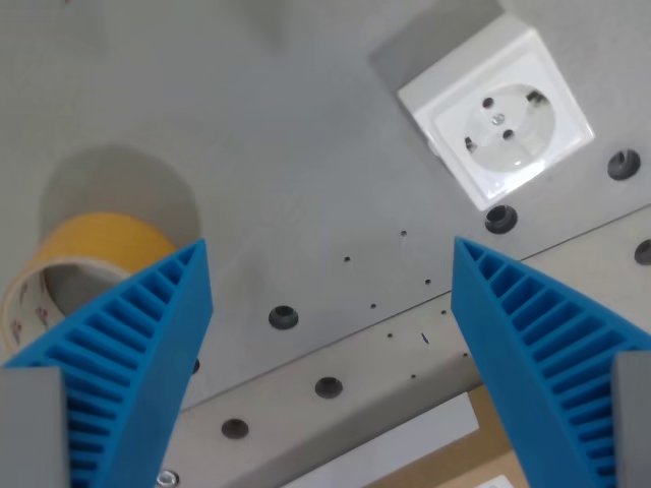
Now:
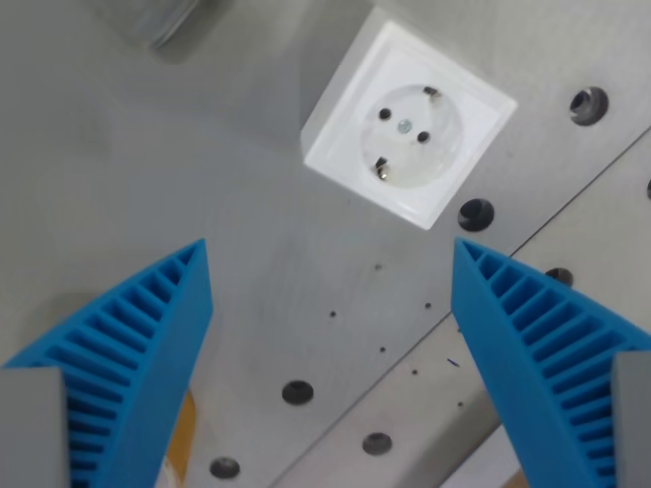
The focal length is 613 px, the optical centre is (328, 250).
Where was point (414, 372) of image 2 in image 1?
[389, 335]
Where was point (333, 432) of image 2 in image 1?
[297, 364]
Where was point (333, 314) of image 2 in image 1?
[347, 259]
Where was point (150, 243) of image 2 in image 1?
[222, 134]
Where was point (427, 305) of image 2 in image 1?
[427, 281]
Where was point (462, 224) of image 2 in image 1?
[486, 223]
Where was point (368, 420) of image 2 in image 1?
[332, 364]
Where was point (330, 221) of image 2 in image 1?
[384, 177]
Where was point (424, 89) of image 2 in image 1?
[528, 96]
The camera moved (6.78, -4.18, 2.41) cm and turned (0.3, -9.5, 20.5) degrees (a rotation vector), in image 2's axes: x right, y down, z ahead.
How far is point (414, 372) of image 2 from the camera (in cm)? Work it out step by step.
Match in image 1: (389, 335)
Lens distortion: small
Corrected for the turn = (389, 335) rotated by (-0.3, 9.5, -20.5) degrees = (520, 295)
Shift in x = 520 - 414 = 106 px
Pixels from centre = 520 - 328 = 192 px
Depth = (focal length * move right - pixels from centre * move ahead) / shift = (613 * 6.78 - 192 * 2.41) / 106 = (4156.14 - 462.72) / 106 = 3693.42 / 106 = 34.8 cm
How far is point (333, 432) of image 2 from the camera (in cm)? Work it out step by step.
Match in image 1: (297, 364)
Lens distortion: small
Corrected for the turn = (297, 364) rotated by (-0.3, 9.5, -20.5) degrees = (440, 354)
Shift in x = 440 - 333 = 107 px
Pixels from centre = 440 - 328 = 112 px
Depth = (focal length * move right - pixels from centre * move ahead) / shift = (613 * 6.78 - 112 * 2.41) / 107 = (4156.14 - 269.92) / 107 = 3886.22 / 107 = 36.3 cm
